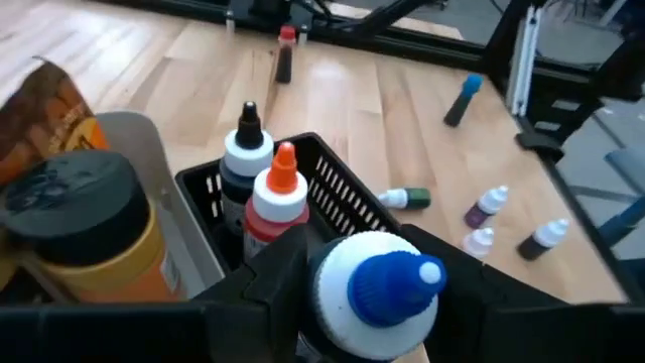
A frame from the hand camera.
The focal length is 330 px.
The spot at pixel (27, 72) lies at roughly 0.141 meters from the camera.
Of the red-capped bottle near (282, 191) and the spot at pixel (447, 20), the more remote from the camera is the spot at pixel (447, 20).
The black-capped bottle near (246, 151) lies at roughly 0.180 meters from the camera.
The estimated depth of the blue cap near (388, 287) from the camera is 0.061 meters.
The distance from the camera to the spot at pixel (568, 189) is 0.363 meters.
The camera sees the spot at pixel (181, 235) at a depth of 0.238 meters.
The estimated depth of the spot at pixel (606, 212) from the camera is 1.536 meters.
Behind the spot at pixel (312, 236), at a greater camera distance, sits the spot at pixel (418, 39), by 0.279 meters.
